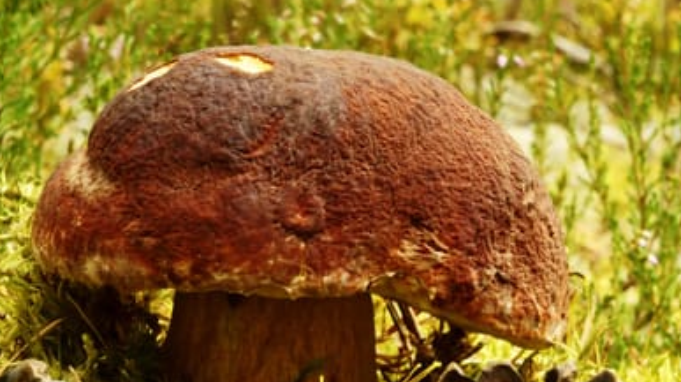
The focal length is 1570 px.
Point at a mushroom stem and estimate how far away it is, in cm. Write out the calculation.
Position in the image: (275, 358)
Opposite edges: (164, 345), (373, 368)
Apparent size = sqrt((373 - 164)^2 + (368 - 345)^2) = 210 px
Physical size ≈ 4.9 cm
Distance = focal length * physical size / apparent size = 1570 * 4.9 / 210 = 36.6 cm
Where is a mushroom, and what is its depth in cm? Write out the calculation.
Position in the image: (301, 220)
Opposite edges: (37, 205), (560, 242)
Apparent size = sqrt((560 - 37)^2 + (242 - 205)^2) = 524 px
Physical size ≈ 11.5 cm
Distance = focal length * physical size / apparent size = 1570 * 11.5 / 524 = 34.5 cm
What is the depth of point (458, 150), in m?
0.35
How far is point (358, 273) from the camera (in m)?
0.33
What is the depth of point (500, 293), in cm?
34.7
